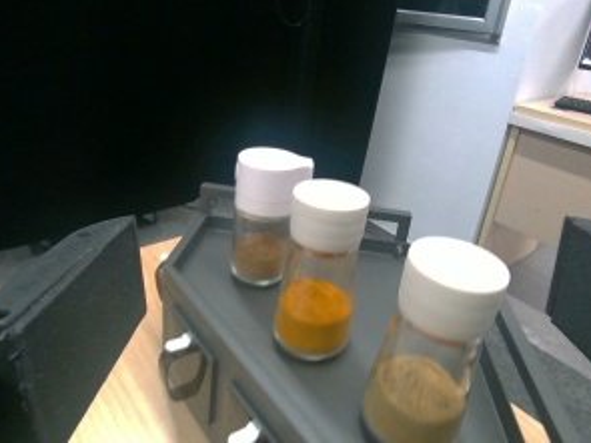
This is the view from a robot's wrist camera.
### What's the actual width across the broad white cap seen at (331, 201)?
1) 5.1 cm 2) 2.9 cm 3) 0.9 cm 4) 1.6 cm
1) 5.1 cm

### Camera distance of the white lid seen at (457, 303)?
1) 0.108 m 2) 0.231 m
2) 0.231 m

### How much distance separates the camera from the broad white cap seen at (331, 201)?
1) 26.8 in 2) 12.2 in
2) 12.2 in

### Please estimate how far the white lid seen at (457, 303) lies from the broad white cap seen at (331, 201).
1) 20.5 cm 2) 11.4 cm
2) 11.4 cm

